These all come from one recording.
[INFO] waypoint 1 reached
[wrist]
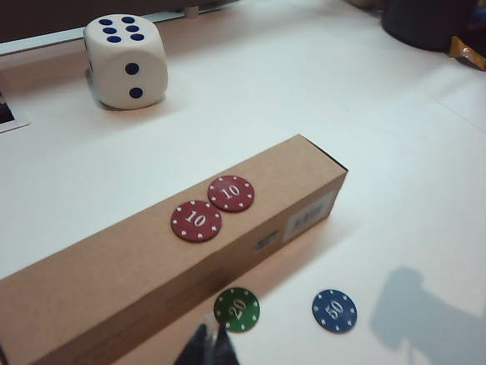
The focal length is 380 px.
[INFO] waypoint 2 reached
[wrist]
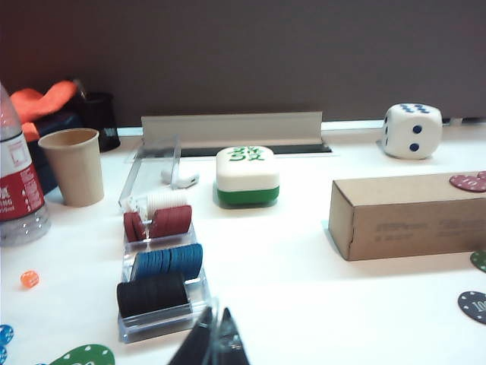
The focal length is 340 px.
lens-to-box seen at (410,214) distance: 13.8 inches
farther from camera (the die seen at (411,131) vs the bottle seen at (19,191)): the die
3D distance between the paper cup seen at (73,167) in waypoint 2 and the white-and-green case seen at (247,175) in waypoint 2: 9.0 inches
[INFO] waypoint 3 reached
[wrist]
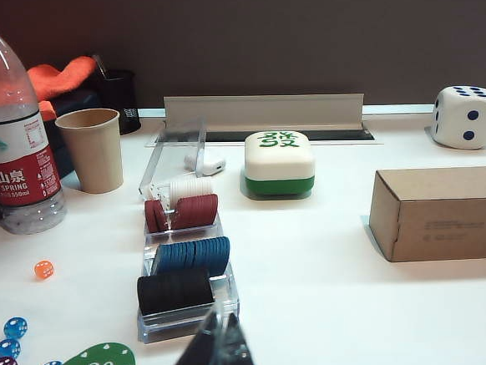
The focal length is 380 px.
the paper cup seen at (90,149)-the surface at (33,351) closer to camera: the surface at (33,351)
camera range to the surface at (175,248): 12.9 inches
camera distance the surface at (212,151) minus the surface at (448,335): 13.0 inches
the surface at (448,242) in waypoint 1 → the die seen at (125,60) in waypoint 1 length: 15.6 inches
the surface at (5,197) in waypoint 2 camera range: 14.8 inches
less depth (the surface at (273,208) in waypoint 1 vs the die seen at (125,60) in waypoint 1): the surface at (273,208) in waypoint 1
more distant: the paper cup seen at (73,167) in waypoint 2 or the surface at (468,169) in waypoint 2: the surface at (468,169) in waypoint 2
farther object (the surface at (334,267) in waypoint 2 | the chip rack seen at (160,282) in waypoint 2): the surface at (334,267) in waypoint 2
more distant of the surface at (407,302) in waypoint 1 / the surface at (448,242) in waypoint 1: the surface at (448,242) in waypoint 1
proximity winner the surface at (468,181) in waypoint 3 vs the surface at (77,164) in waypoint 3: the surface at (468,181) in waypoint 3
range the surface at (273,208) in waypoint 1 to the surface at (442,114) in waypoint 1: 14.5 inches
